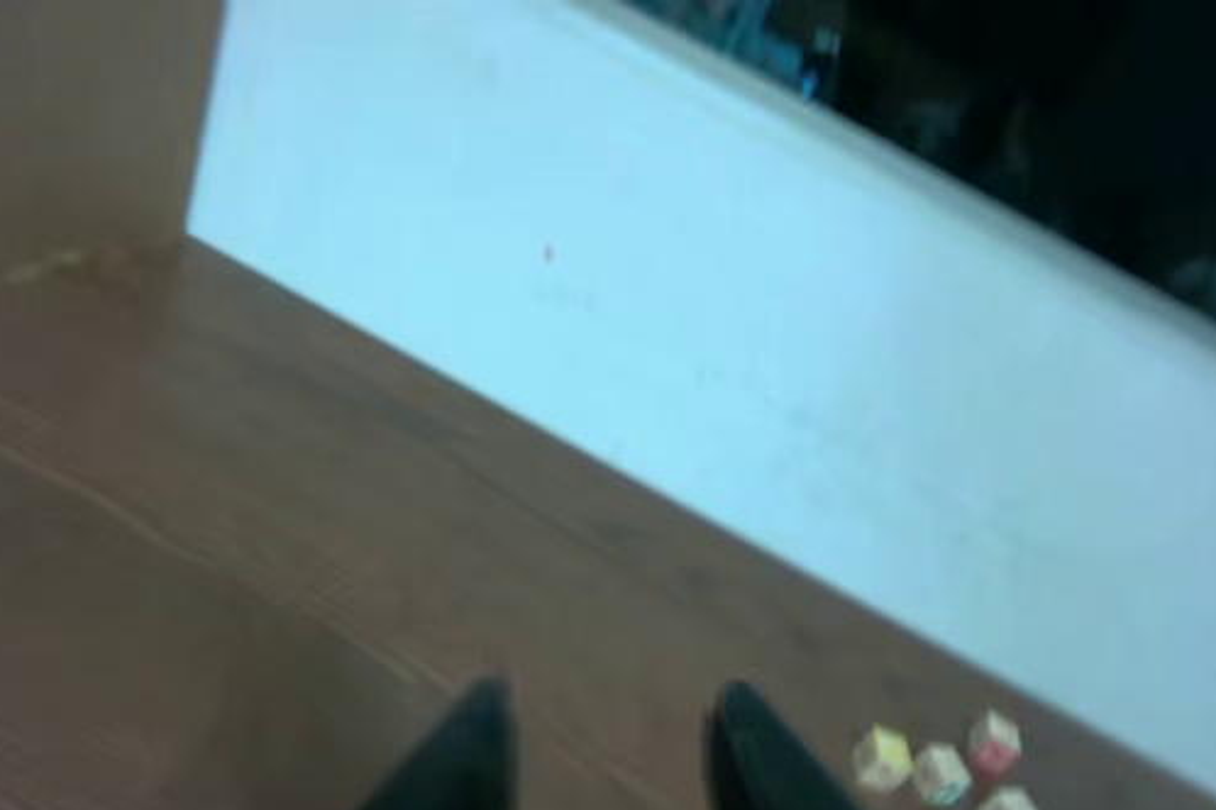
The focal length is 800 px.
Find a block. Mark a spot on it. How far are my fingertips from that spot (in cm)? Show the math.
Where the fingertips would meet: at (607, 721), depth ≈ 9.5 cm
Block: at (882, 755), depth ≈ 59.2 cm
Ahead = object depth − fingertip depth = 59.2 − 9.5 = 49.7 cm
Right of the fingertips ≈ 20.1 cm
Down from the fingertips ≈ 20.2 cm
Total distance = √(ahead² + right² + down²) = √(49.7² + 20.1² + 20.2²) = 57.3 cm
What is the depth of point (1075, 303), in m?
0.645
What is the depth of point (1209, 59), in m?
0.604
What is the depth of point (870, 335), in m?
0.691
